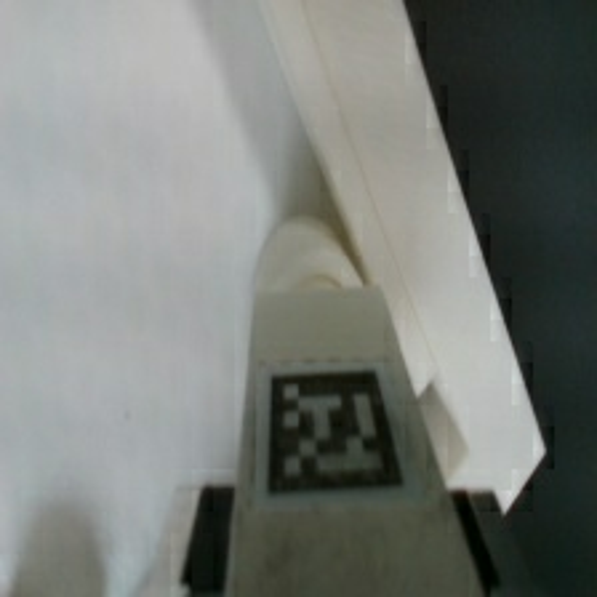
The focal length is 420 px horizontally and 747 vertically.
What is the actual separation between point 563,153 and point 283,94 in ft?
0.32

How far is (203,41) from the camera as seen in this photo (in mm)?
118

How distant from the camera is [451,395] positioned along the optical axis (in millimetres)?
120

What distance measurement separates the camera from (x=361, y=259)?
0.11 m

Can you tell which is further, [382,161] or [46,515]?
[46,515]

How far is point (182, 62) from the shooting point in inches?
4.66

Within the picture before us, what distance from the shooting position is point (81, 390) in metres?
0.13

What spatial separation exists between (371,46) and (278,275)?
1.71 inches

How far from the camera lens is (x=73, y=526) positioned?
0.445ft

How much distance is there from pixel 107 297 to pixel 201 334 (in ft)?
0.09

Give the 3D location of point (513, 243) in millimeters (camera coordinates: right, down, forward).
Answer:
(73, -10, 146)

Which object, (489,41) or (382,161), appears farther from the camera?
(489,41)

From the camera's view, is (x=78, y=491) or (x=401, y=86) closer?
(x=401, y=86)

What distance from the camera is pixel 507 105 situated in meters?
0.14

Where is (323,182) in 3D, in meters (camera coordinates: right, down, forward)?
(0.006, -0.019, 0.129)

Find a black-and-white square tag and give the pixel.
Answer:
(334, 430)

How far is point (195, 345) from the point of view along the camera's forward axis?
132 millimetres

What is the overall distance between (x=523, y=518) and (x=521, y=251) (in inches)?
2.43
